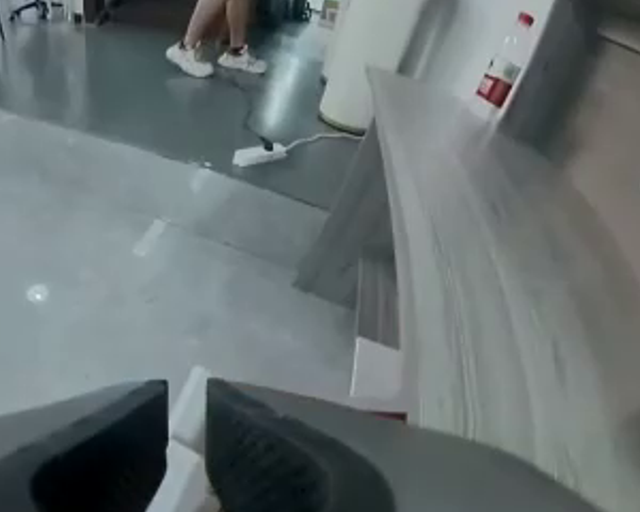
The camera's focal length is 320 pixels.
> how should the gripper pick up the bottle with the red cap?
grip it gently around the middle and keep it upright so the plastic doesn't get crushed.
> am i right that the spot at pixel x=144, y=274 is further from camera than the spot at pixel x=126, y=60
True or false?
False
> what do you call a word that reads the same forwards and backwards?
a palindrome
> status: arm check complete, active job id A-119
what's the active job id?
the active job id is A-119.
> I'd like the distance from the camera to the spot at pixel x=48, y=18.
That's 5.9 feet.
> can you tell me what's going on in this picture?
a gripper is pointed at a room with a grey wood-look surface, a bottle on the right, a white power strip on the floor and someone in white shoes standing in the back.
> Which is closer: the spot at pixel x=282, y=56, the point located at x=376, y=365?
The point located at x=376, y=365 is nearer.
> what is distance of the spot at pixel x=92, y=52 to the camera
Depth: 4.5 feet.
